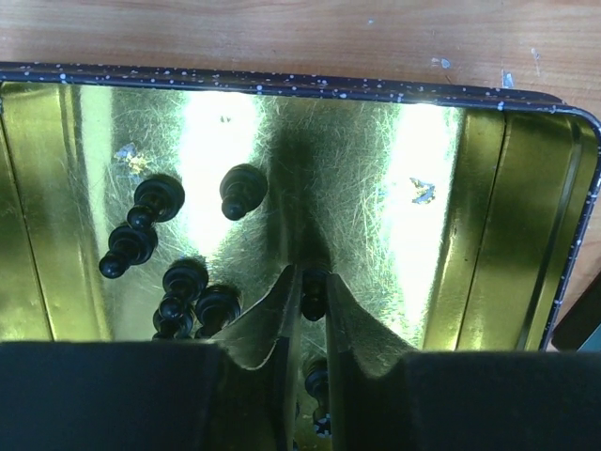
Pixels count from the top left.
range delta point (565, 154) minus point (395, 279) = -58 mm
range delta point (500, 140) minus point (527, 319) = 22 mm
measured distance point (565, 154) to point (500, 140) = 39 mm
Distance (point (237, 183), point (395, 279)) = 71 mm
